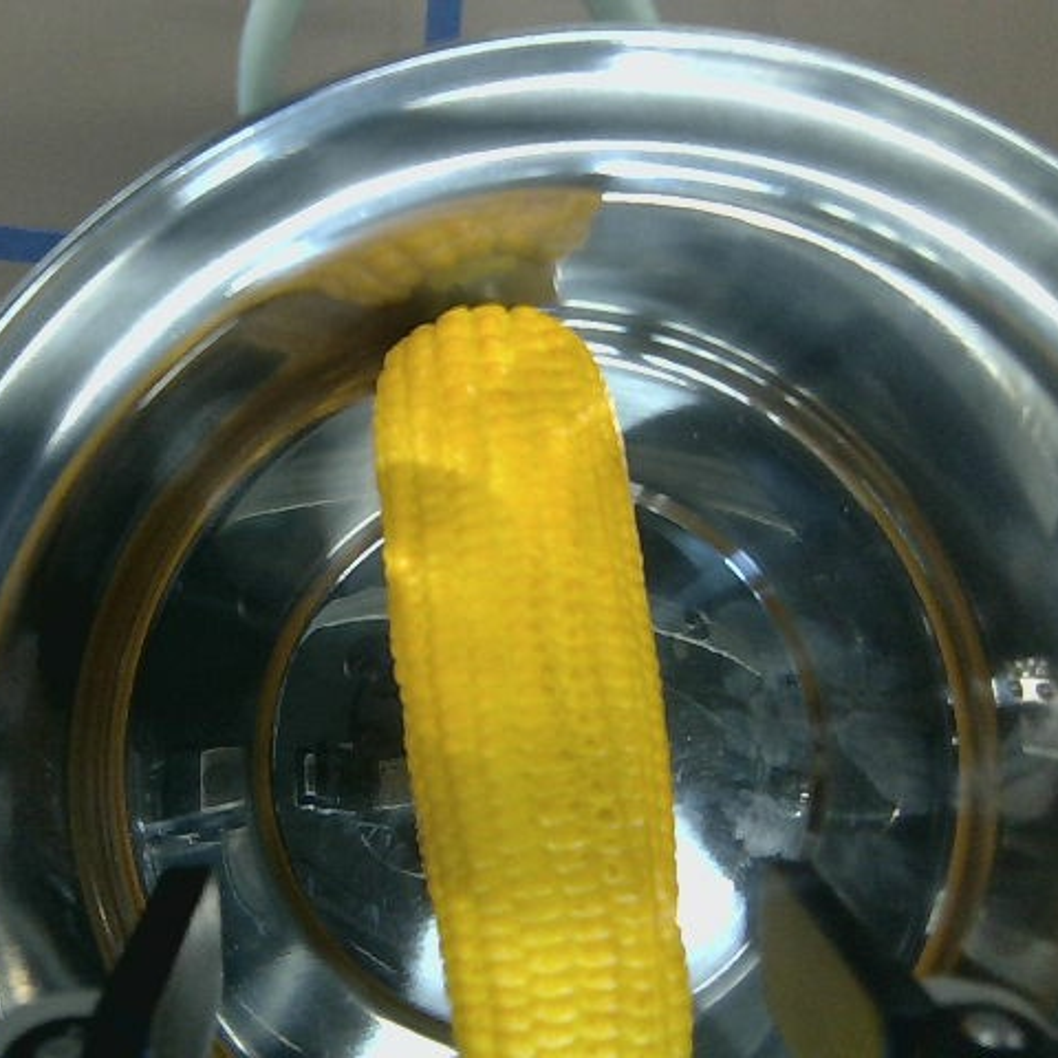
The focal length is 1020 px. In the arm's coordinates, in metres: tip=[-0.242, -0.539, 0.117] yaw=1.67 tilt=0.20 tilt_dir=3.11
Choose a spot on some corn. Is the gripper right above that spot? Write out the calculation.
Corn: pixel (516, 594)
Where the gripper would land: (468, 862)
Error right in the image ≈ 0.009 m
Error up in the image ≈ 0.048 m
Image right, in the arm's axes = (cos(yaw), sin(yaw)) = (cos(1.67), sin(1.67)) = (-0.099, 0.995)
Image up, in the arm's axes = (-sin(yaw), cos(yaw)) = (-0.995, -0.099)
Move = error right · image right + error up · image up = 0.009 · (-0.099, 0.995) + 0.048 · (-0.995, -0.099) = (-0.049, 0.004) m
New position = tip + move = (-0.242, -0.539) + (-0.049, 0.004) = (-0.291, -0.535) m
Distance to move = √((-0.049)² + 0.004²) = 0.049 m
Lined up (within 0.02 m)? 0.049 ≥ 0.02, so no
